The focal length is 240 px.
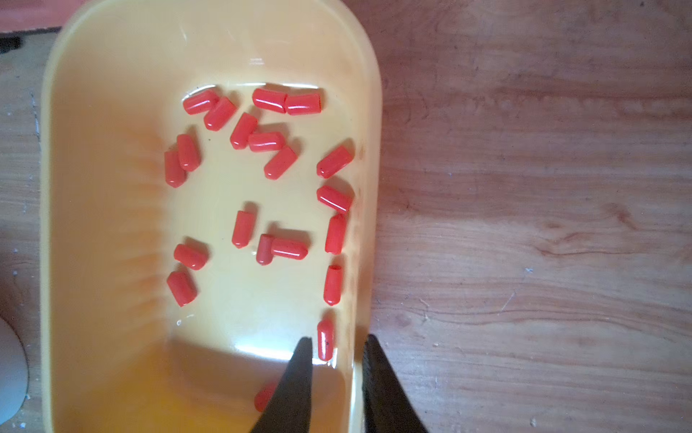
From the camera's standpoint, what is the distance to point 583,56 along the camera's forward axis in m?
0.144

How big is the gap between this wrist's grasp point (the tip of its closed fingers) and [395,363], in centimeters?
9.4

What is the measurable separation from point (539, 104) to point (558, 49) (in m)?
0.031

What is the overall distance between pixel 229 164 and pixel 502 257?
7.56 inches

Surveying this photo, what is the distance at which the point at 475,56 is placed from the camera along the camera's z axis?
0.153 m

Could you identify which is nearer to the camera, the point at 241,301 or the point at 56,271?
the point at 56,271

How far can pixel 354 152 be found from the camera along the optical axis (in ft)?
0.522

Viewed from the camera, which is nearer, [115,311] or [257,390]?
[115,311]

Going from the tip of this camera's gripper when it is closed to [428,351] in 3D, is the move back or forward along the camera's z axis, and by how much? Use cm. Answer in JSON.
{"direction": "forward", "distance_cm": 6.9}

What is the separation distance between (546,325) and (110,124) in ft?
0.957

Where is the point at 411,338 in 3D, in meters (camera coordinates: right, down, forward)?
(0.049, 0.081, 0.165)

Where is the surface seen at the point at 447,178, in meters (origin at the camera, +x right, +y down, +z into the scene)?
(0.071, -0.020, 0.158)

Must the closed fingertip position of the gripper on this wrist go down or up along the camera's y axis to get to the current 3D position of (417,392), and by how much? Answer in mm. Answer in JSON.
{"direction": "down", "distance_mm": 66}

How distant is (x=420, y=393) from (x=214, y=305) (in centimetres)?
15.6

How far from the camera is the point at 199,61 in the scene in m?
0.154

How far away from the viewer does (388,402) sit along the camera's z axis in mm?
64

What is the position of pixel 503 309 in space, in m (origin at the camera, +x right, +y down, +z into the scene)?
(0.107, 0.059, 0.156)

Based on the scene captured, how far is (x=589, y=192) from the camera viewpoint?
0.146 m

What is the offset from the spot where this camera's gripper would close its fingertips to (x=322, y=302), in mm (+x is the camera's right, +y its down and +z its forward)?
(-12, 8, 72)

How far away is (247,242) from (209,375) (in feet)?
0.331

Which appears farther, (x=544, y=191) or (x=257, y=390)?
(x=257, y=390)

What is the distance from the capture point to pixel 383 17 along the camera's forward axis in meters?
0.160

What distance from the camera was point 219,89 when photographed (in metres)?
0.167

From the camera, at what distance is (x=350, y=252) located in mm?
162
